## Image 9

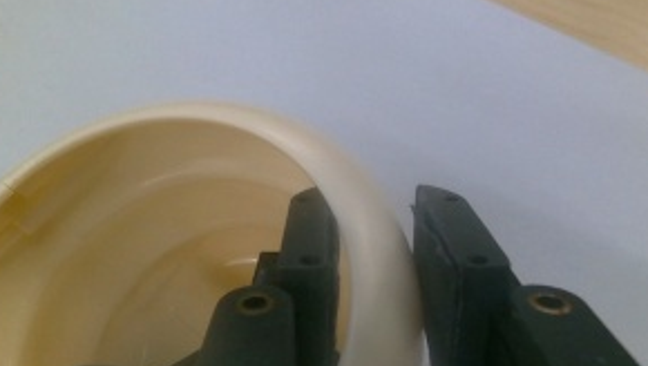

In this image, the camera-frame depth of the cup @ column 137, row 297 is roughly 0.148 m.
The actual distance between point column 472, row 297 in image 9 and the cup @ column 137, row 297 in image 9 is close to 0.111 m.
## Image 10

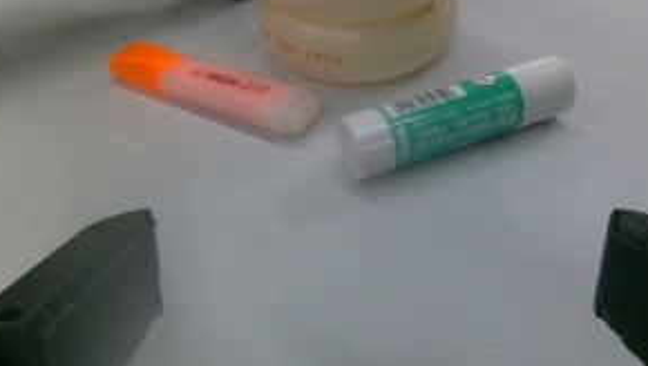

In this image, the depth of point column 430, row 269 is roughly 0.160 m.
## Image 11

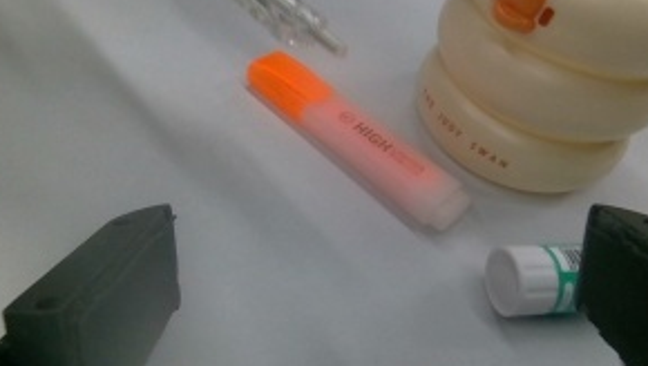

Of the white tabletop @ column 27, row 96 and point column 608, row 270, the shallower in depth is point column 608, row 270.
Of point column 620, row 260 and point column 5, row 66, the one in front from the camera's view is point column 620, row 260.
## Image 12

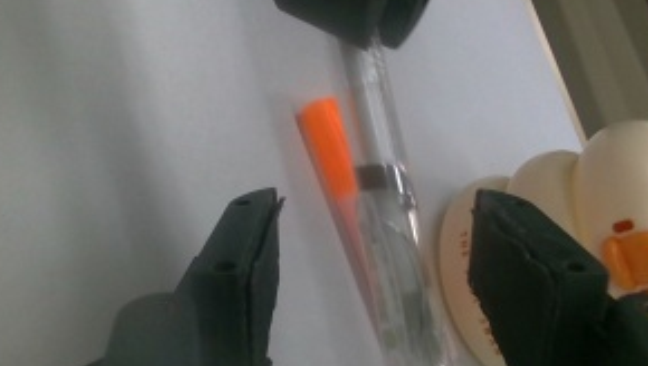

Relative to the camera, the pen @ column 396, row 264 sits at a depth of 0.098 m.
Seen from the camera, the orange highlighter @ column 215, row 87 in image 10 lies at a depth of 0.226 m.
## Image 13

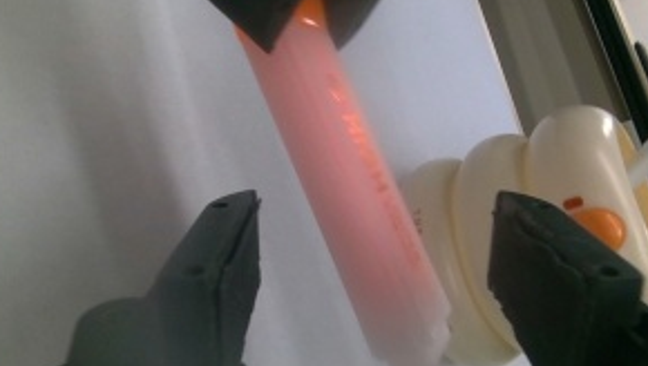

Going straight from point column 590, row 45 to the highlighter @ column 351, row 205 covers 1.574 m.
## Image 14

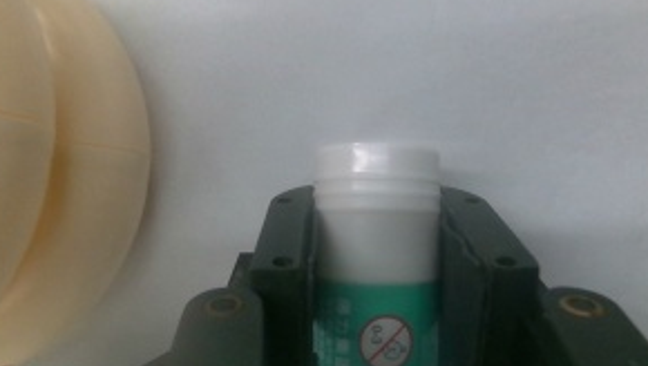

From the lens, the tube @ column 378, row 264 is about 0.079 m away.
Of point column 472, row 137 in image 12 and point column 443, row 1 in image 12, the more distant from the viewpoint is point column 443, row 1 in image 12.
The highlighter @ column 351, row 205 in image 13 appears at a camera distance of 0.100 m.
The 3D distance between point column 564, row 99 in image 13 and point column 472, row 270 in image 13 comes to 1.455 m.
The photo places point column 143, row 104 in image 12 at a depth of 0.154 m.
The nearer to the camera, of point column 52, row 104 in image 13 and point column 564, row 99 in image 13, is point column 52, row 104 in image 13.
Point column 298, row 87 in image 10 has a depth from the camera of 0.217 m.
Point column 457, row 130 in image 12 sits 0.279 m from the camera.
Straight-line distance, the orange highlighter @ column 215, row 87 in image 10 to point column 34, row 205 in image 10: 0.091 m.
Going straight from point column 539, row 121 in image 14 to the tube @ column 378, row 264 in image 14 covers 0.055 m.
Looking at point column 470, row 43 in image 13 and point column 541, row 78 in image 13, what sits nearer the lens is point column 470, row 43 in image 13.
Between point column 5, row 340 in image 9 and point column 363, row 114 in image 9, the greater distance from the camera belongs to point column 363, row 114 in image 9.
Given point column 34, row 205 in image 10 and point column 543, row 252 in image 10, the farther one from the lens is point column 34, row 205 in image 10.
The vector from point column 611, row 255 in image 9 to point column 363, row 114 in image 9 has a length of 0.118 m.
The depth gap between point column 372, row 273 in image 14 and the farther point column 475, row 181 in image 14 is 0.029 m.
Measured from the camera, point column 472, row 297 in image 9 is 0.072 m away.
